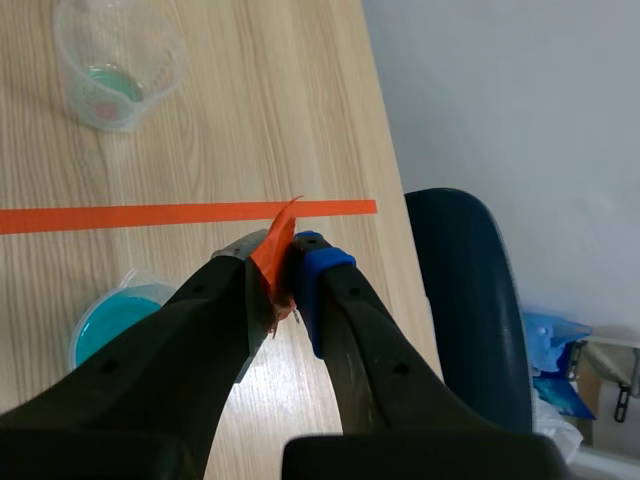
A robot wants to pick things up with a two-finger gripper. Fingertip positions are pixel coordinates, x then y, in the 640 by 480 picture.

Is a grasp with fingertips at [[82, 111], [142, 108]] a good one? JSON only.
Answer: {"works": false, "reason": "slips"}

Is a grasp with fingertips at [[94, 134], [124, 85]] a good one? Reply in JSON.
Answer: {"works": true}

